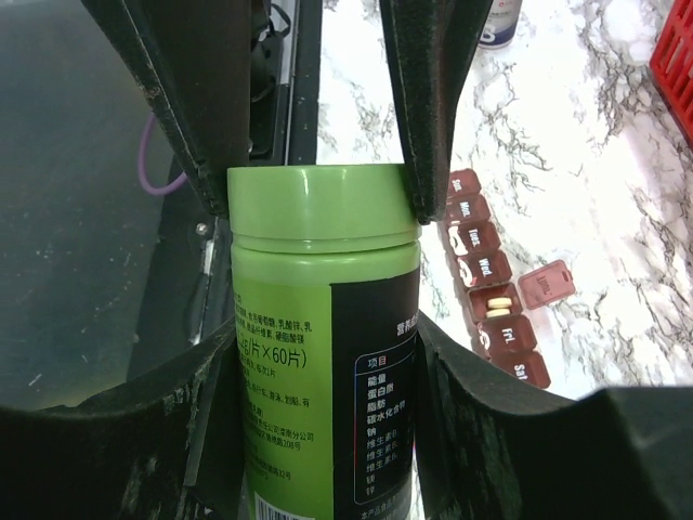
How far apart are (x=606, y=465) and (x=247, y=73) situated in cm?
12.2

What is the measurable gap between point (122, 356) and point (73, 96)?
1.228ft

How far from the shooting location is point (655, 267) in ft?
1.142

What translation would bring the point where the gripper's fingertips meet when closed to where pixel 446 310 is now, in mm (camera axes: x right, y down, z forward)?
(87, 21, 207)

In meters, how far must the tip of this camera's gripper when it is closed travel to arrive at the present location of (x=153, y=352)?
0.284

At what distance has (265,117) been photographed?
0.477 meters

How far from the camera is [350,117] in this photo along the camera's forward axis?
0.465 meters

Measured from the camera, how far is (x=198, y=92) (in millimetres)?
98

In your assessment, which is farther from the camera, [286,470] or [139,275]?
[139,275]

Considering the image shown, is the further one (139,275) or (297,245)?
(139,275)

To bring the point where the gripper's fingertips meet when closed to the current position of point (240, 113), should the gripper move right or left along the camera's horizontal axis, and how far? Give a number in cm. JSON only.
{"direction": "left", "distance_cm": 2.4}

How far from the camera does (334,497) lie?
0.101m

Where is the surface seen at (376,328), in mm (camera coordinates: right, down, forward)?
(6, 15, 95)

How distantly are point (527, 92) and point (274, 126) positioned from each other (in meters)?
0.275

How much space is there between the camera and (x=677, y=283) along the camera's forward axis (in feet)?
1.115

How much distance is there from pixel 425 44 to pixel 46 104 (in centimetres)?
64.2

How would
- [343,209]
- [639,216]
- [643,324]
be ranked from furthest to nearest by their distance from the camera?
[639,216]
[643,324]
[343,209]

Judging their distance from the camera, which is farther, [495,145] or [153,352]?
[495,145]

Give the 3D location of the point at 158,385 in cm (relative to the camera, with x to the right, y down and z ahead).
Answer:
(-3.8, 2.4, 8.3)

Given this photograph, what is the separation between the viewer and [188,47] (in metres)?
0.095

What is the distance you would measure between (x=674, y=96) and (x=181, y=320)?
0.503m

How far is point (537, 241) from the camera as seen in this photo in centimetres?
37.2

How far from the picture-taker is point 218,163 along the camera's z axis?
106mm

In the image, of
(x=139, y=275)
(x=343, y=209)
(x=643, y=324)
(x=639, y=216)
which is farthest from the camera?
(x=139, y=275)

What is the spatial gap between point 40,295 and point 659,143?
61.6cm

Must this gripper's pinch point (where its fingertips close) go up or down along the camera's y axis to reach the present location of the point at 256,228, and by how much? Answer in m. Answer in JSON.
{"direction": "up", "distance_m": 0.027}

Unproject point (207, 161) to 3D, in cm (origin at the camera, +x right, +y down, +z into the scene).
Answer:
(-3.4, -2.4, 10.2)
